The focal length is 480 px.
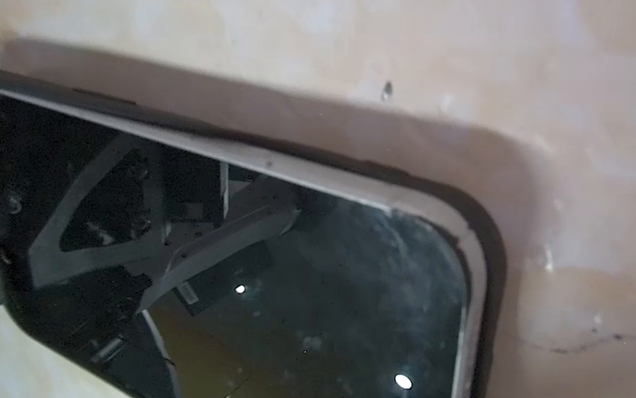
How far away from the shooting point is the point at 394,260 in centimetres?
7.9

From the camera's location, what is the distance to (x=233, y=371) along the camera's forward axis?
11.5 cm

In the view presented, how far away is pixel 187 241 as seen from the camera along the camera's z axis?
4.37 inches

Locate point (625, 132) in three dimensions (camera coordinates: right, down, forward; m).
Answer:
(0.046, -0.010, 0.064)

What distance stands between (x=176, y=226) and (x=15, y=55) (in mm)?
73

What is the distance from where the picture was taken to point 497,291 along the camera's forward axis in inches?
3.08

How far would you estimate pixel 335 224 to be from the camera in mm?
85

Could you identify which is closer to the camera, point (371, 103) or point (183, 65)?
point (371, 103)

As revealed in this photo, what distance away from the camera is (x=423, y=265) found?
0.250ft

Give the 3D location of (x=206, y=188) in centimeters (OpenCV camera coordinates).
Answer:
(-2.0, -0.2, 10.2)

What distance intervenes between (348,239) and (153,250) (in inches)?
2.14

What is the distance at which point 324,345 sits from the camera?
0.10m

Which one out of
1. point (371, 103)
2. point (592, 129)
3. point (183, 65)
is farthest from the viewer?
point (183, 65)

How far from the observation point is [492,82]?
75 mm

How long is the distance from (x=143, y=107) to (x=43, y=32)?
0.04 m

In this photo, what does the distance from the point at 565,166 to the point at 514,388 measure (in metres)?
0.04

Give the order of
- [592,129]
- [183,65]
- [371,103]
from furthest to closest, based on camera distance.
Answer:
1. [183,65]
2. [371,103]
3. [592,129]

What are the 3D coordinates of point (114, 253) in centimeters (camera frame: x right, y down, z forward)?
(-4.7, 1.3, 12.9)

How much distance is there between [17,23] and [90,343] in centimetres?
8.1

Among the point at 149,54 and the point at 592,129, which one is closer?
the point at 592,129

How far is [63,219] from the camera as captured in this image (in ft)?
0.45

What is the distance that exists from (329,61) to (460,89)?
1.03 inches

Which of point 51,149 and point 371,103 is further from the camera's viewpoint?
point 51,149
